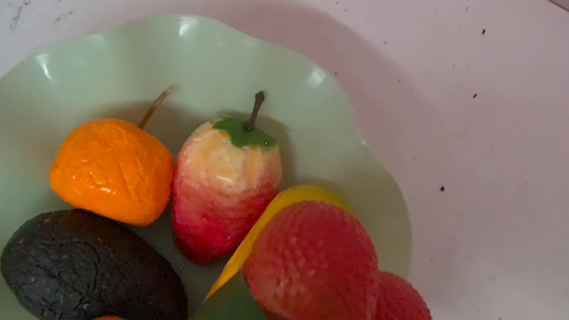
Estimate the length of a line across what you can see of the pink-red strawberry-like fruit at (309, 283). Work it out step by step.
Actual span ≈ 2.9 cm
Endpoints: (276, 314), (366, 232)
Span in pixels = √((366 - 276)² + (314 - 232)²) = 122 px
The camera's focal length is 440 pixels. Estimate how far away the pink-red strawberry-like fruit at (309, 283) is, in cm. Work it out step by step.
Distance = focal length · actual span / span in pixels = 440 · 2.9 / 122 = 10.5 cm
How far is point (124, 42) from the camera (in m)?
0.236
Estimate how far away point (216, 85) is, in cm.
24.8
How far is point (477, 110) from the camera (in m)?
0.302
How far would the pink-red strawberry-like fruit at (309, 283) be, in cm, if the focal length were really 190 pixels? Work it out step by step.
Distance = focal length · actual span / span in pixels = 190 · 2.9 / 122 = 4.5 cm
